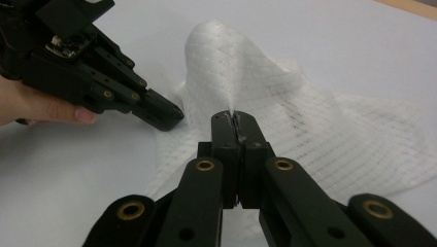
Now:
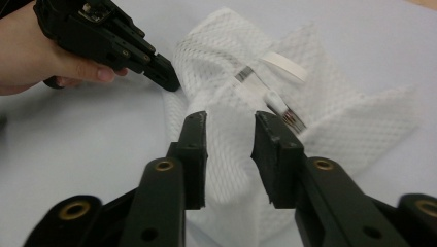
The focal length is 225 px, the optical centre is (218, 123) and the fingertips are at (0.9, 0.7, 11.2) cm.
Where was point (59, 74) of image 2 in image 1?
[25, 117]
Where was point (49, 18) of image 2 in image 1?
[5, 55]
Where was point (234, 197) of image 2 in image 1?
out of view
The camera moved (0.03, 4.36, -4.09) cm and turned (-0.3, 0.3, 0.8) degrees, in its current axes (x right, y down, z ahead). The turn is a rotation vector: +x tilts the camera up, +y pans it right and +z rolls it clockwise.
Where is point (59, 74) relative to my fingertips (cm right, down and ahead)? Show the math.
In image 1: (25, 117)
Lens distortion: small
With the camera's turn undone = (25, 117) rotated by (0.3, -0.3, -0.8) degrees = (23, 119)
Shift in y = 119 - 74 = 45 px
Pixels from centre = 119 - 123 = -4 px
Depth = (focal length · move down - pixels from centre · move ahead) / shift = (225 · 4.36 - (-4) · (-4.09)) / 45 = (981 - 16.36) / 45 = 964.64 / 45 = 21.4 cm
Right of the camera ≈ -15.3 cm
Down from the camera ≈ -4.7 cm
Offset = (right, down, depth) - fingertips = (-15.3, -4.7, 21.4) - (0.9, 0.7, 11.2) = (-16.2, -5.4, 10.2) cm
Between the fingers? no
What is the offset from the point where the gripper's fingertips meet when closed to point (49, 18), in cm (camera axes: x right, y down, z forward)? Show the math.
In image 1: (5, 55)
Lens distortion: small
With the camera's turn undone = (5, 55) rotated by (0.3, -0.3, -0.8) degrees = (1, 56)
Shift in x = 1 - 49 = -48 px
Pixels from centre = 1 - 218 = -217 px
Depth = (focal length · move right - pixels from centre · move ahead) / shift = (225 · 0.03 - (-217) · (-4.09)) / (-48) = (6.75 - 887.53) / (-48) = -880.78 / (-48) = 18.3 cm
Right of the camera = (x - centre x) · depth / focal length = (49 - 218) · 18.3 / 225 = -13.7 cm
Down from the camera = (y - centre y) · depth / focal length = (18 - 123) · 18.3 / 225 = -8.5 cm
Offset = (right, down, depth) - fingertips = (-13.7, -8.5, 18.3) - (0.9, 0.7, 11.2) = (-14.6, -9.2, 7.1) cm
Between the fingers? no
